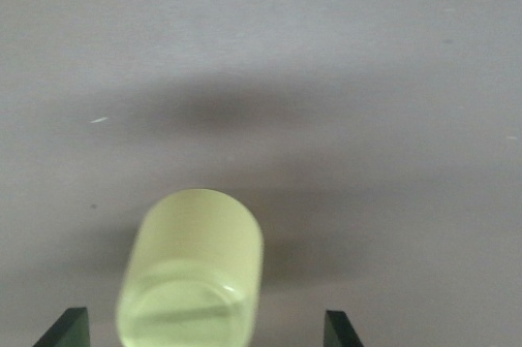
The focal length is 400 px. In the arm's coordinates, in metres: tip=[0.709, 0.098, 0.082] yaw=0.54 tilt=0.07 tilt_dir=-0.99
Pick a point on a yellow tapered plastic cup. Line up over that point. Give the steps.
Yellow tapered plastic cup: pixel (187, 304)
Where the gripper would land: (210, 319)
Error right in the picture: about -0.008 m
Error up in the picture: about 0.008 m
Picture right, in the arm's axes = (cos(yaw), sin(yaw)) = (cos(0.54), sin(0.54)) = (0.858, 0.514)
Picture up, in the arm's axes = (-sin(yaw), cos(yaw)) = (-0.514, 0.858)
Move = error right * picture right + error up * picture up = -0.008 * (0.858, 0.514) + 0.008 * (-0.514, 0.858) = (-0.011, 0.003) m
Target = tip + move = (0.709, 0.098) + (-0.011, 0.003) = (0.698, 0.101) m
Distance to move = sqrt((-0.011)^2 + 0.003^2) = 0.011 m
Already lined up (within 0.02 m)? 0.011 < 0.02, so yes
